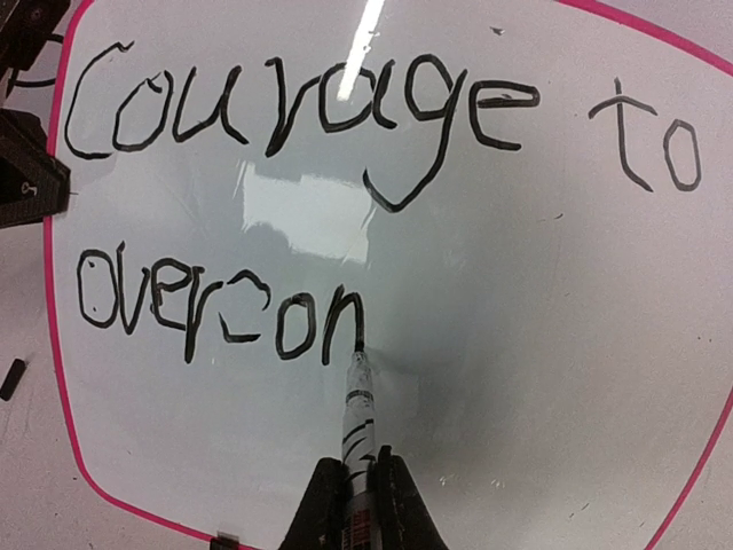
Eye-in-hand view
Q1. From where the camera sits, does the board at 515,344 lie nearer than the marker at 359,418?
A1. Nope

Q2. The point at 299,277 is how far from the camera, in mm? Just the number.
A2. 139

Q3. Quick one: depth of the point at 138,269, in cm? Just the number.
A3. 14.6

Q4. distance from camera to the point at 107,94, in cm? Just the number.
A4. 13.1

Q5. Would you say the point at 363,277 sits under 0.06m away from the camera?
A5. Nope

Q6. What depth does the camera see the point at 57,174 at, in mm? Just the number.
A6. 136

